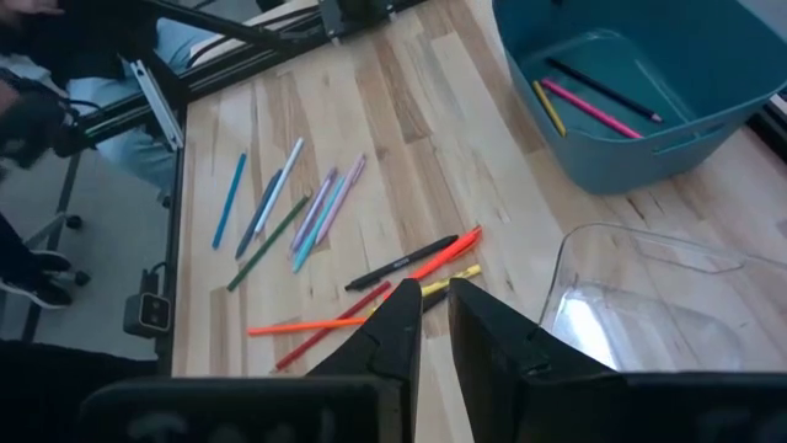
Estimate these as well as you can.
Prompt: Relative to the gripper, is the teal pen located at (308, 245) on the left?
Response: Yes

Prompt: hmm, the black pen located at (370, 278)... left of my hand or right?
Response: Left

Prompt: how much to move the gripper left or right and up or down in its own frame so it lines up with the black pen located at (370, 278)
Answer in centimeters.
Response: 3.9cm to the left / 16.7cm down

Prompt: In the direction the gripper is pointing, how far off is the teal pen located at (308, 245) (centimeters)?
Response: Around 37.4cm

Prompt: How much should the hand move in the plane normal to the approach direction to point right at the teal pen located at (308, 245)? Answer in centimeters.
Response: 12.2cm to the left / 15.0cm down

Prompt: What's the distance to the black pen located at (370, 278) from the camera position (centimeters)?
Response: Around 46.5cm

